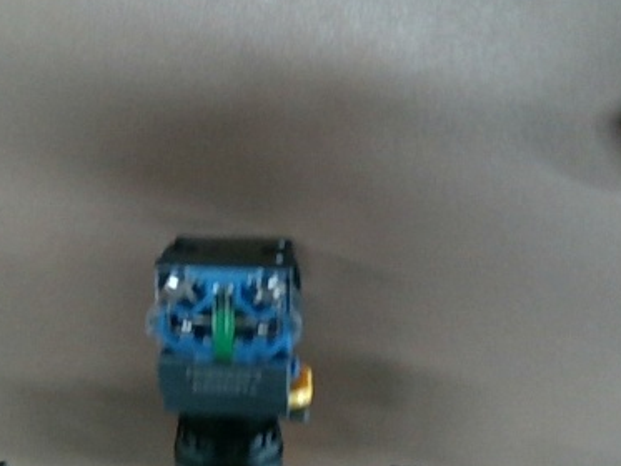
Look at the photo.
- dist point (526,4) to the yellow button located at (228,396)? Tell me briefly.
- About 0.119 m, straight-line.
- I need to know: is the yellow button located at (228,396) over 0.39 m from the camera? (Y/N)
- N
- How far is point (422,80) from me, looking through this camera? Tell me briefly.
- Looks like 0.164 m.
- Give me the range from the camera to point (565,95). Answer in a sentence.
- Point (565,95) sits about 0.166 m away.
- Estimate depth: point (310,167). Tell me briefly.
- Depth: 0.169 m.
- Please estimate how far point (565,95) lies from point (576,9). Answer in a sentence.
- They're about 0.020 m apart.
